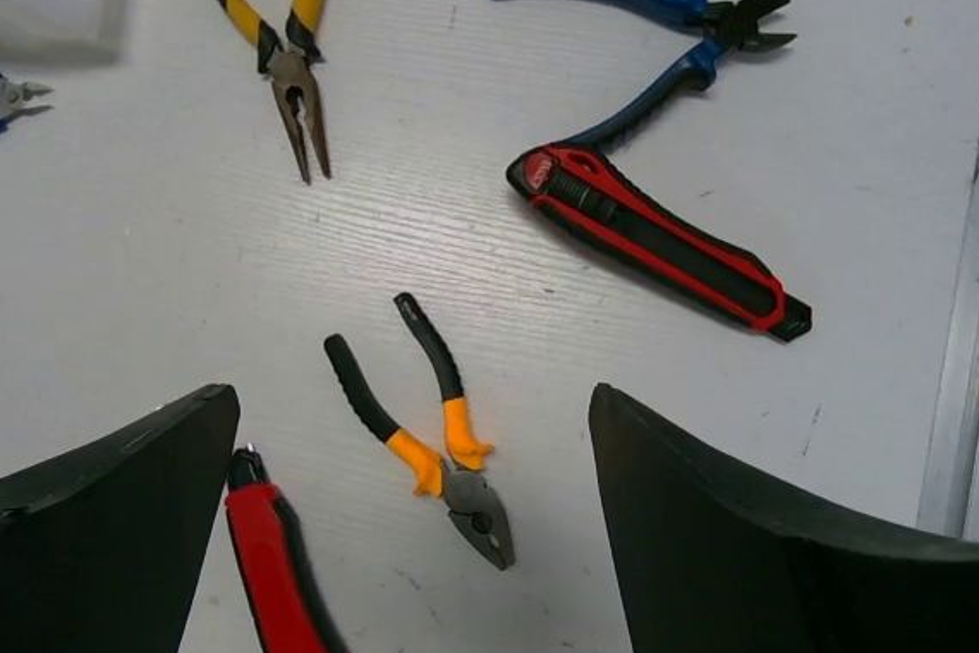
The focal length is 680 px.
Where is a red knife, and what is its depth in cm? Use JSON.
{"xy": [294, 610], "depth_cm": 32.5}
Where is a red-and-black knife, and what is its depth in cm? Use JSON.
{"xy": [663, 241], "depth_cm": 31.4}
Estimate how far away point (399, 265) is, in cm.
35.1
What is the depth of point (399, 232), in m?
0.353
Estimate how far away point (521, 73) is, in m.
0.352
